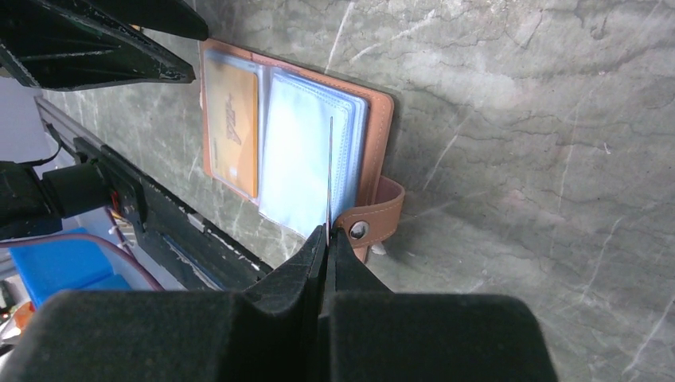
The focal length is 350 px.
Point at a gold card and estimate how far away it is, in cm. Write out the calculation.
Position in the image: (231, 105)
Opposite edges: (231, 65), (231, 184)
Size in the image = 184 − 65 = 119 px
Physical size ≈ 8.4 cm
Depth = focal length × physical size / size in the image = 350 × 8.4 / 119 = 24.7 cm
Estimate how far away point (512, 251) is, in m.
0.148
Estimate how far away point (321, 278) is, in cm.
9.3
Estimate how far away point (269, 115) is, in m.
0.205
